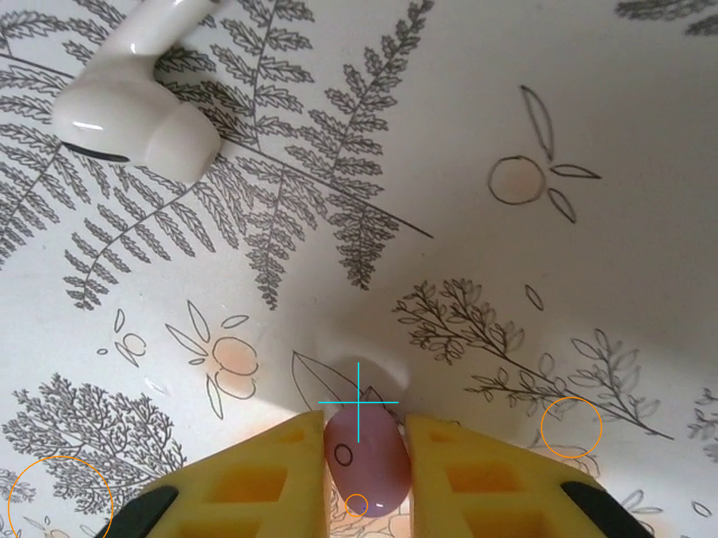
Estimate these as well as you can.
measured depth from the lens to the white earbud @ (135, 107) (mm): 64
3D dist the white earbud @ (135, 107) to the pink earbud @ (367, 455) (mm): 72
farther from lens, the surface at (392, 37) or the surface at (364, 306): surface at (364, 306)
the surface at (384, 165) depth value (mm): 71
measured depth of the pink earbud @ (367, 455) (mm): 84
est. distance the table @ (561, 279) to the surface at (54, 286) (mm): 104
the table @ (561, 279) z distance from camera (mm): 74
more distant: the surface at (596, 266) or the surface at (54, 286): surface at (54, 286)
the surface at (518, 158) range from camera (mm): 67
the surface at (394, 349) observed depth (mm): 87
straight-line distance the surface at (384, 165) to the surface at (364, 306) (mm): 27
